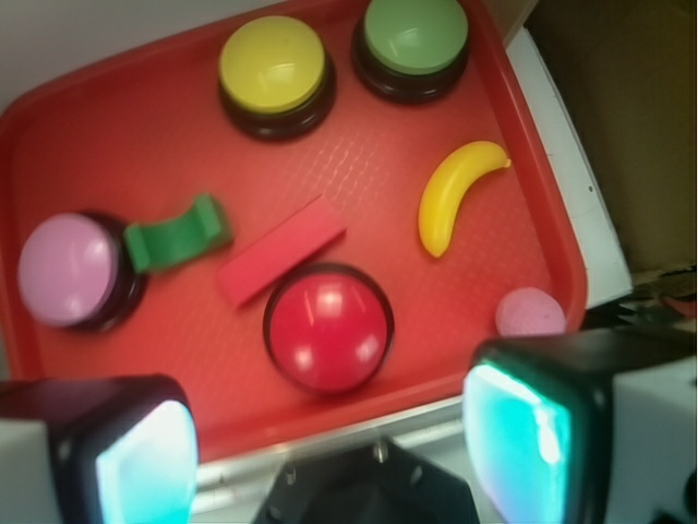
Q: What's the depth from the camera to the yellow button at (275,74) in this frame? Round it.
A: Approx. 24 cm
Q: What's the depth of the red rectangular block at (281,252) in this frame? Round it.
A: Approx. 25 cm
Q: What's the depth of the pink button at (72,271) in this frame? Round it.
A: Approx. 23 cm
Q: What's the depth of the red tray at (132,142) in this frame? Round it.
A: Approx. 27 cm
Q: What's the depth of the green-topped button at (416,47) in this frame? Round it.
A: Approx. 24 cm
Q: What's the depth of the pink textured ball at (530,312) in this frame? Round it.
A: Approx. 22 cm
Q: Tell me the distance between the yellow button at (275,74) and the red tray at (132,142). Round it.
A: Approx. 12 cm
